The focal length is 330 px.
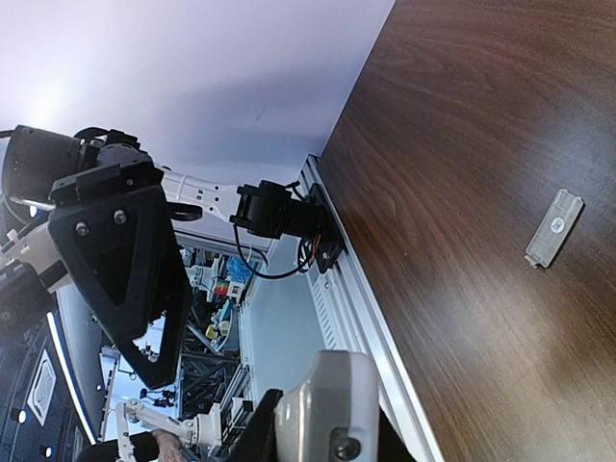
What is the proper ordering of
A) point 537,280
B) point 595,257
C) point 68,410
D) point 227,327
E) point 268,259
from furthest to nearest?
point 68,410, point 227,327, point 268,259, point 537,280, point 595,257

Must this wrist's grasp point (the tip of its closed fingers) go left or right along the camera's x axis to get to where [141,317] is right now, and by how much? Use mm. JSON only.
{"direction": "left", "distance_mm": 72}

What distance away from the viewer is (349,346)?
0.41 m

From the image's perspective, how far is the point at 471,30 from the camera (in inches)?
12.13

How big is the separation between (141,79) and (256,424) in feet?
2.23

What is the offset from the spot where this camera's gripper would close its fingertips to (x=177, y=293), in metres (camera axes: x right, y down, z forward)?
(-0.078, -0.018, 0.080)

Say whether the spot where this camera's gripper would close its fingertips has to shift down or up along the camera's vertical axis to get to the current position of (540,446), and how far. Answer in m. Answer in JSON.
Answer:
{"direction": "down", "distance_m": 0.096}

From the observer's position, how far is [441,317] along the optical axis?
0.28m

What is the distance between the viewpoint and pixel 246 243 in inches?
32.54

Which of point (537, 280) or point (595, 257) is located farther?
point (537, 280)

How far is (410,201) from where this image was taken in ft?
1.21

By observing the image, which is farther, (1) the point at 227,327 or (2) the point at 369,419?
(1) the point at 227,327

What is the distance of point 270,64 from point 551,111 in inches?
20.29

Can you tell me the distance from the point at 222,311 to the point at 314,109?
1.56 metres

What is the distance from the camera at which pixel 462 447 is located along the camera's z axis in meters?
0.21

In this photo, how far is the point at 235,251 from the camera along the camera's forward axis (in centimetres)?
82.7

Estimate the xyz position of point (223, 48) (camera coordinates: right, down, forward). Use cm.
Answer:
(-17.0, -34.6, 54.6)

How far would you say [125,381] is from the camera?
2.84 meters

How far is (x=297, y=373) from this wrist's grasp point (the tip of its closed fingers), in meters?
0.48

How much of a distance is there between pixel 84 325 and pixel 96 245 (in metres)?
5.22

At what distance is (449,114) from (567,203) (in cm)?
18.4

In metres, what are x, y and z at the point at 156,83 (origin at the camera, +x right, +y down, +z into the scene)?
(-0.315, -0.294, 0.562)

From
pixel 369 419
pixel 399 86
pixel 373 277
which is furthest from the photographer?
pixel 399 86

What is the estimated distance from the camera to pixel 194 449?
82.2 cm

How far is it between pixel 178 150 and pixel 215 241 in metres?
0.25

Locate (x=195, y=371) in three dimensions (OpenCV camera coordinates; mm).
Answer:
(-1245, 1513, 3112)

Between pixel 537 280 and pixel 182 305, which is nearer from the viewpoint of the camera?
pixel 182 305
